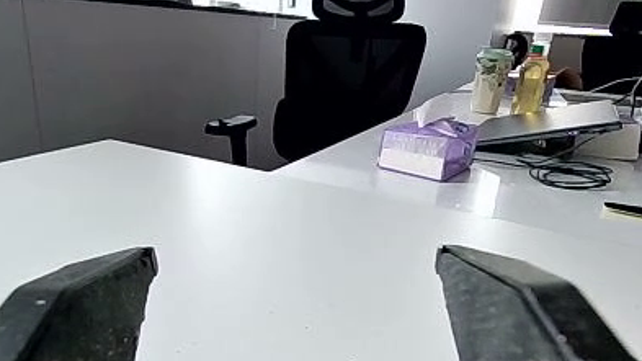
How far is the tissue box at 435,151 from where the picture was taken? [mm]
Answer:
Looks like 636mm.
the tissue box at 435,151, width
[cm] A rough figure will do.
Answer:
7cm, roughly.
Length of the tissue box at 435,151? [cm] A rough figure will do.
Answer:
close to 12cm
